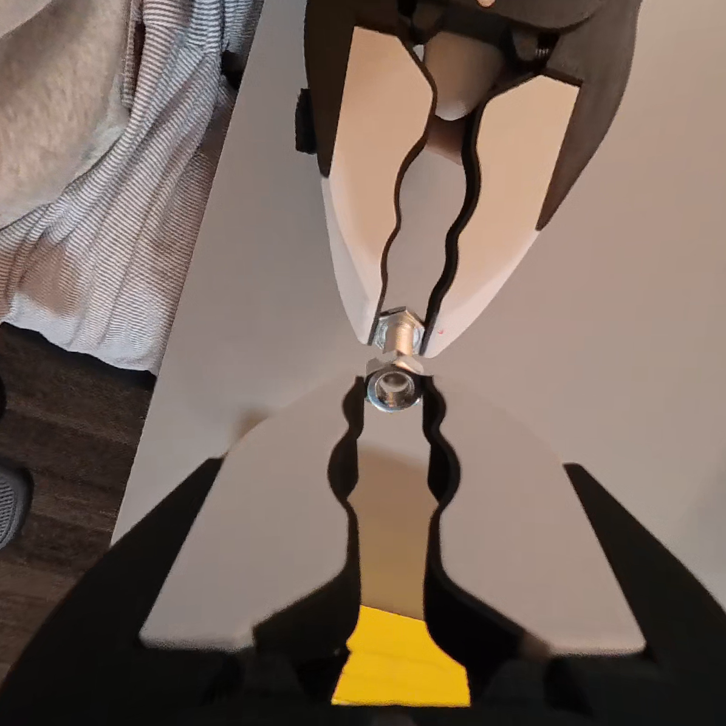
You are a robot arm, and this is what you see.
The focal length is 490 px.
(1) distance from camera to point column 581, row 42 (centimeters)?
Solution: Approximately 14.7 centimeters.
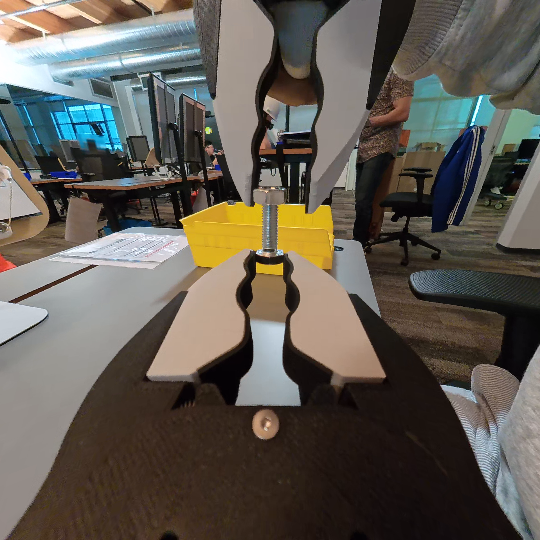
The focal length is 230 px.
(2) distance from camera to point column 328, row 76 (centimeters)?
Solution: Approximately 10.7 centimeters.
